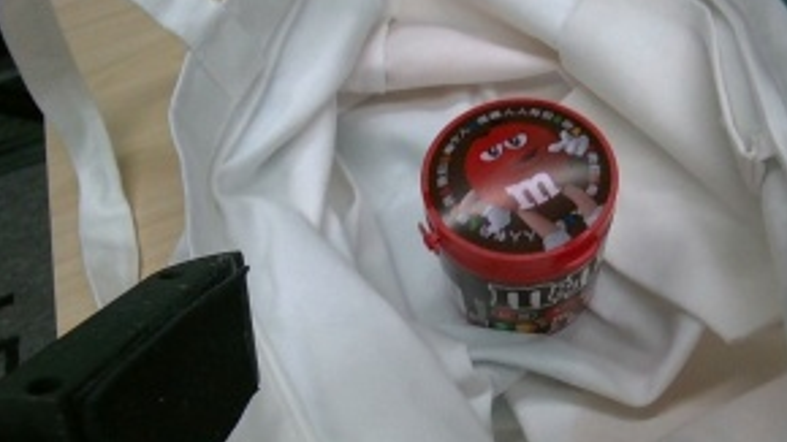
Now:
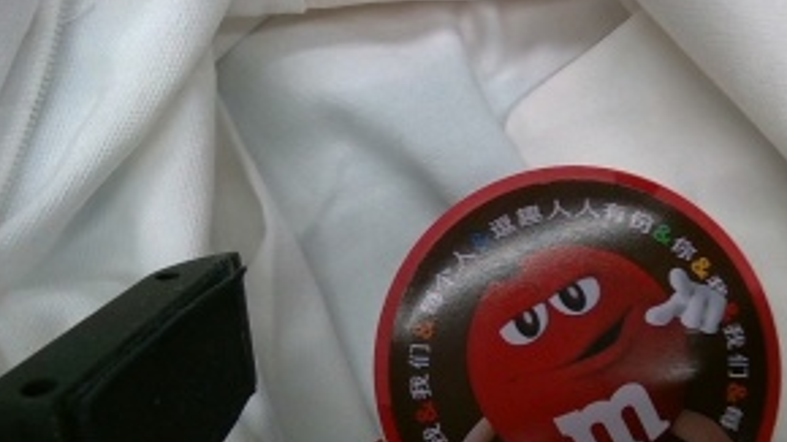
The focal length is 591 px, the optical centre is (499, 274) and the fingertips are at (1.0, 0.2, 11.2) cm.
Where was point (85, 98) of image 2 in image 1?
[274, 110]
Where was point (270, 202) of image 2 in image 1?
[358, 190]
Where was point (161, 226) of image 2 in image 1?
[304, 173]
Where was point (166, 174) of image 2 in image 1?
[309, 150]
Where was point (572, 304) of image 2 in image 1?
[513, 144]
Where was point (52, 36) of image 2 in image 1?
[266, 80]
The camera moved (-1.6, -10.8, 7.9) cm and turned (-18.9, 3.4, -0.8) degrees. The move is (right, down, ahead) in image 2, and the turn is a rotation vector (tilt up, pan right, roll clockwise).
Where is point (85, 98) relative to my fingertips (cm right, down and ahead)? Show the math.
In image 1: (274, 110)
Lens distortion: small
Without the rotation = (274, 110) rotated by (18.9, -3.4, 0.8) degrees = (194, -144)
Parallax in y = -144 − 98 = -242 px
Pixels from centre = -144 − 274 = -418 px
Depth = (focal length × move down − pixels from centre × move ahead) / parallax = (591 × (-10.8) − (-418) × 7.9) / (-242) = (-6382.8 − (-3302.2)) / (-242) = -3080.6 / (-242) = 12.7 cm
Right of the camera = (x − centre x) × depth / focal length = (85 − 499) × 12.7 / 591 = -8.9 cm
Down from the camera = (y − centre y) × depth / focal length = (98 − 274) × 12.7 / 591 = -3.8 cm
From the fingertips = (right, down, depth) − fingertips = (-8.9, -3.8, 12.7) − (1.0, 0.2, 11.2) = (-9.9, -4.0, 1.5) cm
Between the fingers? no
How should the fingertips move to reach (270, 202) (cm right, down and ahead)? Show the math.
In image 1: (358, 190)
Lens distortion: small
Without the rotation = (358, 190) rotated by (18.9, -3.4, 0.8) degrees = (305, -33)
Parallax in y = -33 − 202 = -235 px
Pixels from centre = -33 − 274 = -307 px
Depth = (focal length × move down − pixels from centre × move ahead) / parallax = (591 × (-10.8) − (-307) × 7.9) / (-235) = (-6382.8 − (-2425.3)) / (-235) = -3957.5 / (-235) = 16.8 cm
Right of the camera = (x − centre x) × depth / focal length = (270 − 499) × 16.8 / 591 = -6.5 cm
Down from the camera = (y − centre y) × depth / focal length = (202 − 274) × 16.8 / 591 = -2.0 cm
From the fingertips = (right, down, depth) − fingertips = (-6.5, -2.0, 16.8) − (1.0, 0.2, 11.2) = (-7.5, -2.2, 5.6) cm
Between the fingers? no
